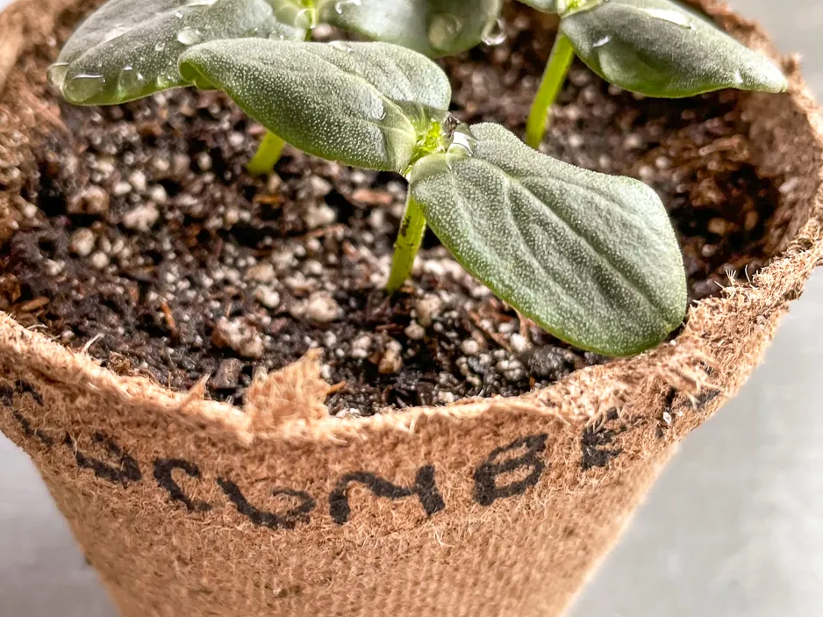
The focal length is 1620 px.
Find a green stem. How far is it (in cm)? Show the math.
Pixel: (548, 89)
Edge pixels: (529, 145), (565, 37)
Size in the image = sqrt((565 - 529)^2 + (145 - 37)^2) = 114 px
Real size ≈ 1.1 cm
Distance from the camera = focal length * real size / size in the image = 1620 * 1.1 / 114 = 15.6 cm
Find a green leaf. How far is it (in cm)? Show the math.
Pixel: (557, 240)
Edge pixels: (424, 157), (681, 319)
Size in the image = sqrt((681 - 424)^2 + (319 - 157)^2) = 304 px
Real size ≈ 2.4 cm
Distance from the camera = focal length * real size / size in the image = 1620 * 2.4 / 304 = 12.8 cm
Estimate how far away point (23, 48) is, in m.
0.16
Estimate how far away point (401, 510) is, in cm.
13.0
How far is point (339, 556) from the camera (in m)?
0.14
